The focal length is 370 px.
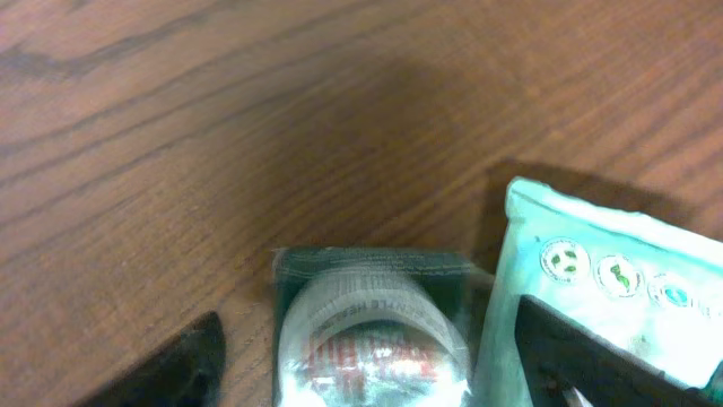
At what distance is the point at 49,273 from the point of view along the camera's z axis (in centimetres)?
15.4

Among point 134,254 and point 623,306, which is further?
point 134,254

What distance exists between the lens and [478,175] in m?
0.153

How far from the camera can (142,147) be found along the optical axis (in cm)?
16.2

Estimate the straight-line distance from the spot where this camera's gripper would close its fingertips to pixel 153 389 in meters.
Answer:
0.048

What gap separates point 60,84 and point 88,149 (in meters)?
0.037

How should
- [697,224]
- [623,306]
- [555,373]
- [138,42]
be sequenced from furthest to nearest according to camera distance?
1. [138,42]
2. [697,224]
3. [623,306]
4. [555,373]

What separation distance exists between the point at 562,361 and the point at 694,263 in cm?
7.8

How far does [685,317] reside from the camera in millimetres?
110

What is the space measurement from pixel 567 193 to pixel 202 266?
6.05 inches

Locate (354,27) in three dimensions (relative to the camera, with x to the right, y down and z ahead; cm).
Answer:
(-0.2, -8.0, 16.8)

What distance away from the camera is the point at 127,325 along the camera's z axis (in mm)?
149

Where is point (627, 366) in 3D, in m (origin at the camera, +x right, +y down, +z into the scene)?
(0.045, 0.028, 0.060)

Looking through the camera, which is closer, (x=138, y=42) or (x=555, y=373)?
(x=555, y=373)

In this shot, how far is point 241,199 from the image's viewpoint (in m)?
0.156

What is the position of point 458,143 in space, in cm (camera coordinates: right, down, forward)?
(4.3, -2.5, 15.6)

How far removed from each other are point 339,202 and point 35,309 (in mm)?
134

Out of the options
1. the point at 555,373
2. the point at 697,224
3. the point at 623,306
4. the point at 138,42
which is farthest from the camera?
the point at 138,42

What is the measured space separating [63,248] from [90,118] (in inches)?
2.32

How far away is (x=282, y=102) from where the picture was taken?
6.41 inches

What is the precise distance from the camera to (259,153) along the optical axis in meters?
0.159

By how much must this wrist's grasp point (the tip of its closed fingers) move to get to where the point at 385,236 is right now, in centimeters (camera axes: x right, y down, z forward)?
(1.2, -2.1, 5.6)

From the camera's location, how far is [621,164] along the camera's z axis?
151 mm

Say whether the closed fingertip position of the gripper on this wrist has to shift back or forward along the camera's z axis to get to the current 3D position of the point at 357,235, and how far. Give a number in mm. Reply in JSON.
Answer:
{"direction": "forward", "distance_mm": 56}

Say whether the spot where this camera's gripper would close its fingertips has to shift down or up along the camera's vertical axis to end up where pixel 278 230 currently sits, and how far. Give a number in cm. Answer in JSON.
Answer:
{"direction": "up", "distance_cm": 2.3}

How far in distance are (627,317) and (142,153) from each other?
0.634 feet
